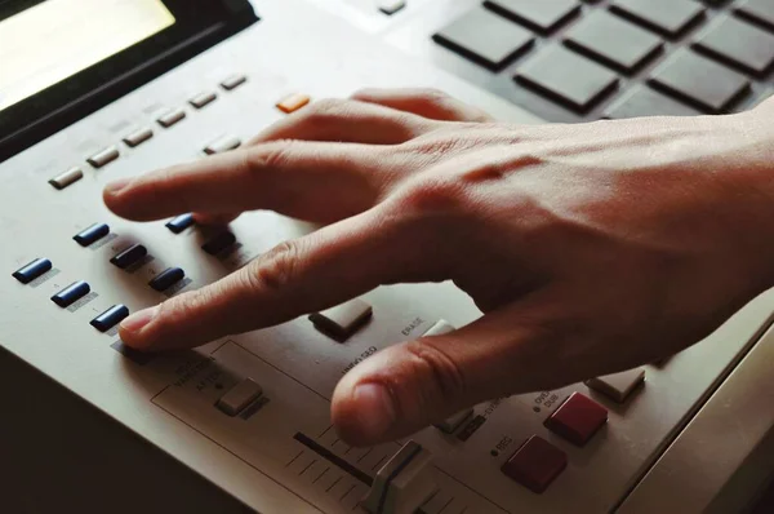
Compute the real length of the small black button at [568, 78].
Best guess, 2.9 cm.

